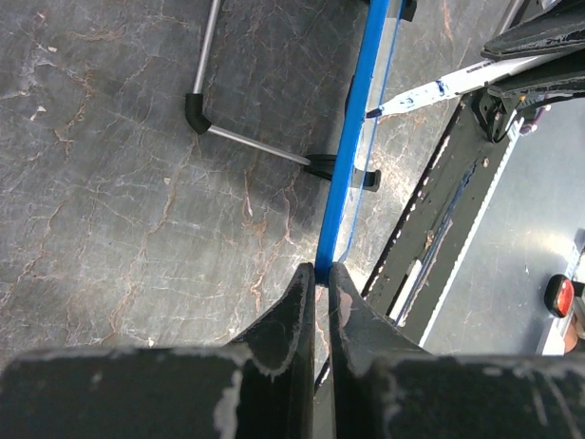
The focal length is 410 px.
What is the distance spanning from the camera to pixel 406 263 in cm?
42.5

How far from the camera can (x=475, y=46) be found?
0.45 m

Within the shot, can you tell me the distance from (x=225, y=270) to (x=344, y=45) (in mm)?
203

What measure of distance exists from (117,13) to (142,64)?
2.8cm

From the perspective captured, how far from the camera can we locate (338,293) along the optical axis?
0.361 feet

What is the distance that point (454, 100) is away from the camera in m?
0.44

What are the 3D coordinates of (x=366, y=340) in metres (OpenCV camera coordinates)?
(0.014, 0.024, 0.079)

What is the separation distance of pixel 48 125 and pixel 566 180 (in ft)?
2.41

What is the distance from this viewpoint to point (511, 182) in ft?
1.77

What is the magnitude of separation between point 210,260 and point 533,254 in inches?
21.42

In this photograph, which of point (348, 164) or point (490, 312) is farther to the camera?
point (490, 312)

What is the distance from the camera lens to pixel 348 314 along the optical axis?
3.74 inches

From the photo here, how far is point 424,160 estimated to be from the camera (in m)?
0.42

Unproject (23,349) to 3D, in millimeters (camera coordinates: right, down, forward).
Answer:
(-146, 70, 234)

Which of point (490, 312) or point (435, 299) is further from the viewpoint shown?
point (490, 312)

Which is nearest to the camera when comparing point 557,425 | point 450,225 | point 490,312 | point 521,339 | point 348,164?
point 557,425

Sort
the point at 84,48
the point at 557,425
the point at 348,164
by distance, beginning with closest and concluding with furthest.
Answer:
the point at 557,425, the point at 348,164, the point at 84,48

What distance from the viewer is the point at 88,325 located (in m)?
0.25

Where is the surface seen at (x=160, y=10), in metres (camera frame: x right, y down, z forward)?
(-0.077, -0.124, 0.250)

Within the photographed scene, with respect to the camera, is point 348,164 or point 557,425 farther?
point 348,164

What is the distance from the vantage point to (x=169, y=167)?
0.872 ft

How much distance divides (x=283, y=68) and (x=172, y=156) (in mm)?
105

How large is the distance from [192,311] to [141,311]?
0.04m
